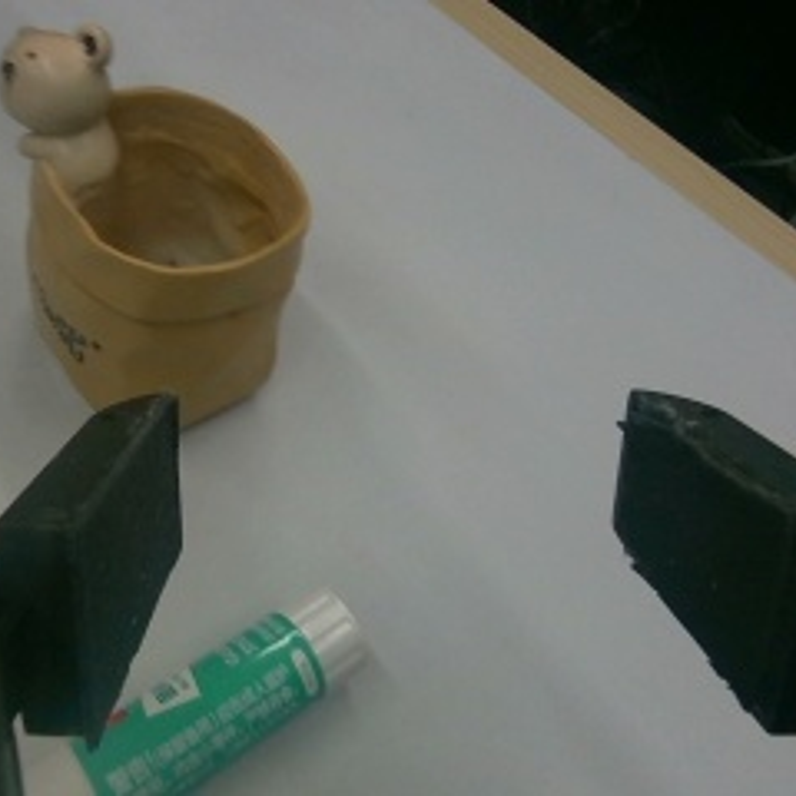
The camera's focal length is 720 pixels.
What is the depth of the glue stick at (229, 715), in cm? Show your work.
Real size ≈ 2.3 cm
Edge pixels: (196, 662), (251, 749)
Size in the image = √((251 − 196)² + (749 − 662)²) = 103 px
Distance = focal length × real size ÷ size in the image = 720 × 2.3 ÷ 103 = 16.1 cm
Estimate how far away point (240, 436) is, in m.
0.239
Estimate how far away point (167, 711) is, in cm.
16.0
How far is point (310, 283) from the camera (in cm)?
29.0
